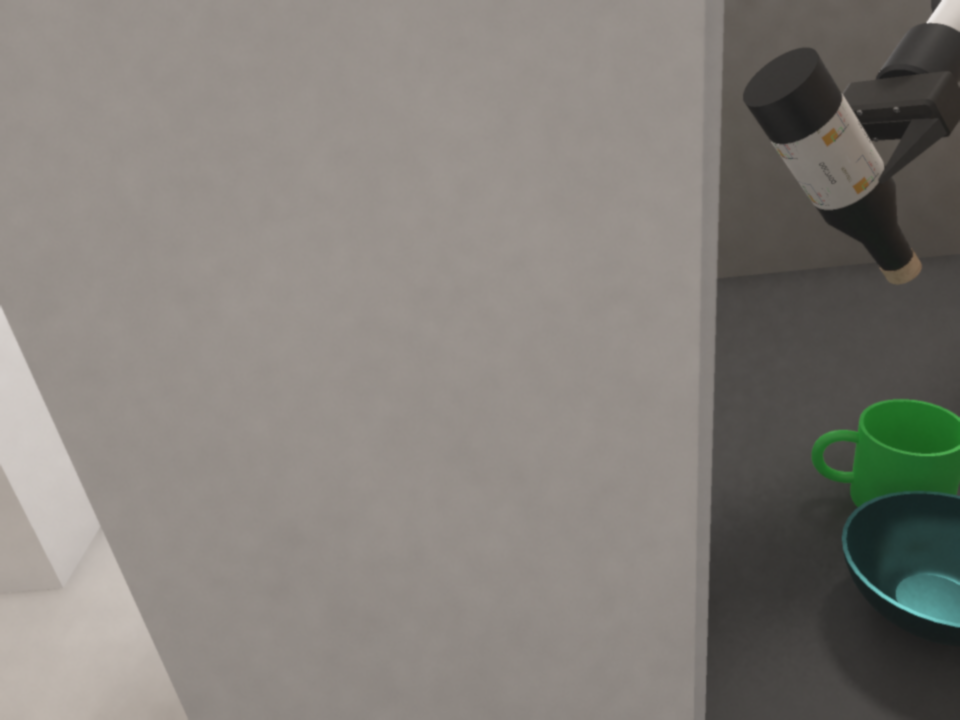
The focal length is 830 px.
Estimate the distance that separates the point at (45, 367) and the bottle near (831, 156). (Unit: cm)
58.4 cm.
how far away is the point at (194, 531) from the camera in this shot
(Unit: cm)
25.2 cm.
How far apart, point to point, are the point at (194, 531) and the mug near (895, 465), in cm?
61.9 cm.
Going by depth from the camera, is the mug near (895, 465) the nearer one relative to the point at (938, 631)?
No.
